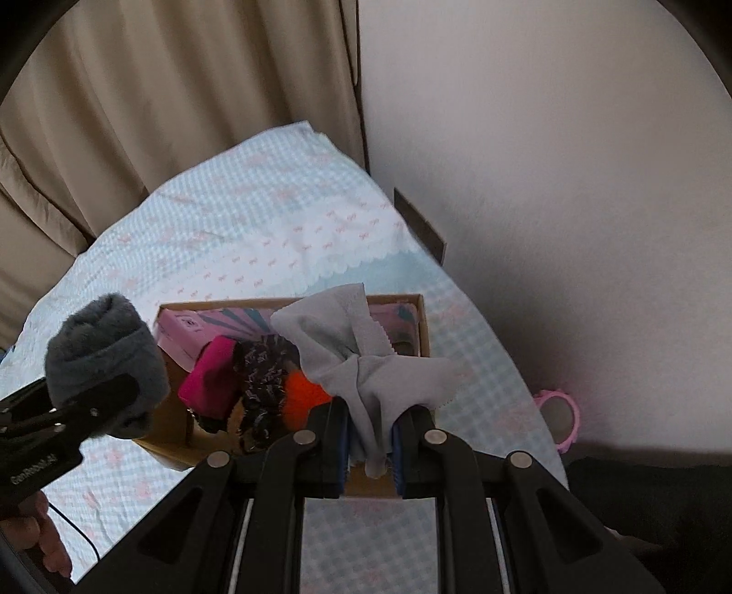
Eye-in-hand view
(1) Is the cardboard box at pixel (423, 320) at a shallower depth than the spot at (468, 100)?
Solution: yes
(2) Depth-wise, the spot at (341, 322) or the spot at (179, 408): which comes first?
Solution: the spot at (341, 322)
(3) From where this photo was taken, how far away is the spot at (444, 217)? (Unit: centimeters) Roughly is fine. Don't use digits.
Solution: fifty-seven centimetres
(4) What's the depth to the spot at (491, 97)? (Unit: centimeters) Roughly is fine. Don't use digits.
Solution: twenty-eight centimetres
